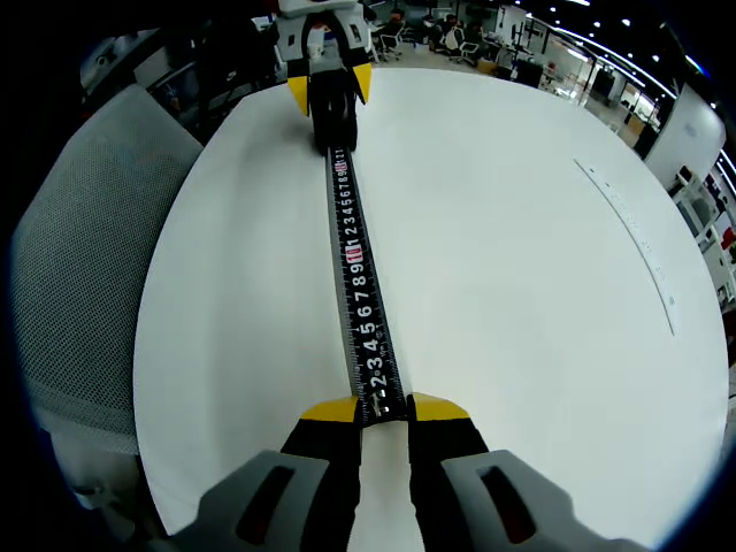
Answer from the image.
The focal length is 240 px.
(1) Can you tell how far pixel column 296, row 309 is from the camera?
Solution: 0.155 m.
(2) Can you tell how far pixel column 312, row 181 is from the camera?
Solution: 0.213 m.
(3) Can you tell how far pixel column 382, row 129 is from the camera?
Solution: 0.260 m.
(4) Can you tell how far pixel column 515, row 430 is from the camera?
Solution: 0.114 m.
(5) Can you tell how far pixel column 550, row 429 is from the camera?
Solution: 0.110 m.
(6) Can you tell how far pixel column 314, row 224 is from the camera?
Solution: 0.187 m.
